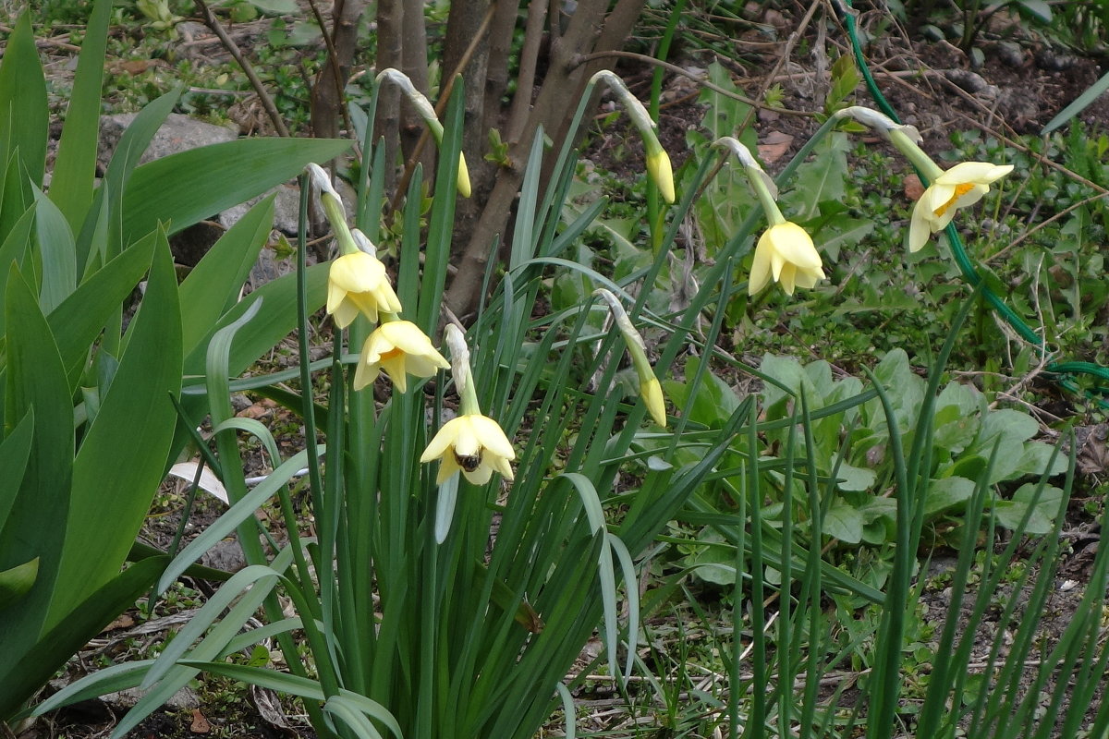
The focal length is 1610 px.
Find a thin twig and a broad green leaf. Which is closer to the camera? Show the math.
Thin twig: at (689, 77), depth: about 142.0 cm
Broad green leaf: at (124, 445), depth: about 94.6 cm
Depths: 94.6 < 142.0
Closer to the camera: broad green leaf
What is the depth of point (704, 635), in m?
1.253
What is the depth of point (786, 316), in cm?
170.2
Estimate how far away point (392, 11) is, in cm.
149.3
